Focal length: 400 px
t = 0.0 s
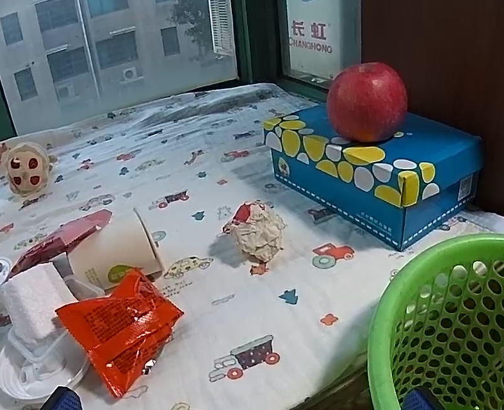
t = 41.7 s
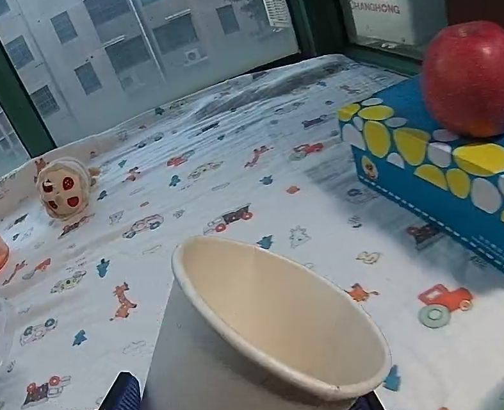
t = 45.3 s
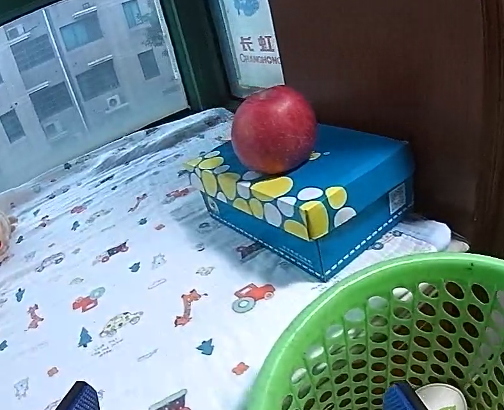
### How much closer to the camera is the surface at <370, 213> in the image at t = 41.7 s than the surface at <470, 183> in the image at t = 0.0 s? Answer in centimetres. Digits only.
5.4

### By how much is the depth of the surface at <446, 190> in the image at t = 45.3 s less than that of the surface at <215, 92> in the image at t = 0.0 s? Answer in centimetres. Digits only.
52.6

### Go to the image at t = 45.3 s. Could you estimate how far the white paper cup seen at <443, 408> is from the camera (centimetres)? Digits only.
30.1

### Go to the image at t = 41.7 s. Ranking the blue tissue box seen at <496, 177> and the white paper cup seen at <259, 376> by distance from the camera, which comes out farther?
blue tissue box

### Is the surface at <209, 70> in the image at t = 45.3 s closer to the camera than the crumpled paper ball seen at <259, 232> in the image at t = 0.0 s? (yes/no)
No

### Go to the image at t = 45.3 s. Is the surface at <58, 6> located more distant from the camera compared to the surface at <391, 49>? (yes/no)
Yes

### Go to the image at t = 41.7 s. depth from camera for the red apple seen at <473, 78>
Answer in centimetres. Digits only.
22.4

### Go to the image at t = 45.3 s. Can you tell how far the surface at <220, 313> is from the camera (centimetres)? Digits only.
36.3

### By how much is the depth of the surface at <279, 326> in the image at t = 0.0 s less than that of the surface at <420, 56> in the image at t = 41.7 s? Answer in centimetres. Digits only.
34.8

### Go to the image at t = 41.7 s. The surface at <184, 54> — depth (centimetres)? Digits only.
76.4

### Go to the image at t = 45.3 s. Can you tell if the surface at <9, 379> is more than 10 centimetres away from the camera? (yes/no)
Yes

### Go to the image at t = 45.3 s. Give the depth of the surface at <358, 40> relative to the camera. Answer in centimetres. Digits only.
39.4

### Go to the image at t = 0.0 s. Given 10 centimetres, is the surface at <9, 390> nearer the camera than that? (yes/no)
No

